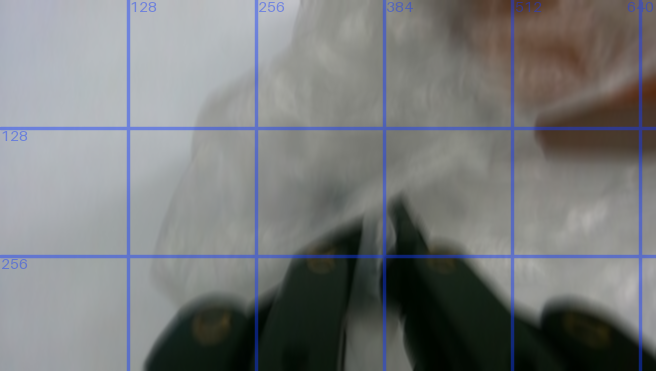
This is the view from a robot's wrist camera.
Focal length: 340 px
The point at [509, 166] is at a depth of 0.13 metres.
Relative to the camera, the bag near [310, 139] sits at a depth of 0.11 metres.
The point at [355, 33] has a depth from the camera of 0.13 metres.
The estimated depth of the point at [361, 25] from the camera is 0.13 metres.
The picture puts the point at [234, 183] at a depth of 0.11 metres.
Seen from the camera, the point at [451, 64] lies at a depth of 0.13 metres.
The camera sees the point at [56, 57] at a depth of 0.13 metres.
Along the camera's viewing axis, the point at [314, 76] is 0.12 metres out.
